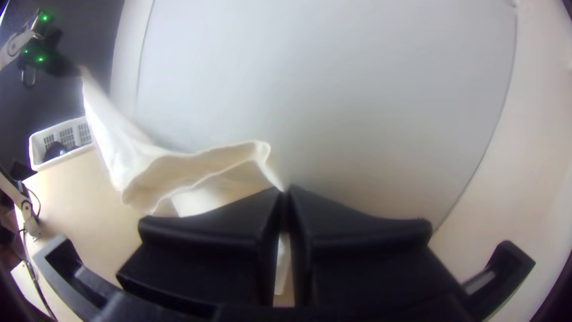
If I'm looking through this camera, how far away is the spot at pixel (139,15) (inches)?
Approximately 34.5 inches.
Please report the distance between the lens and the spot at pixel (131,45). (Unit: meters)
0.958 meters from the camera.
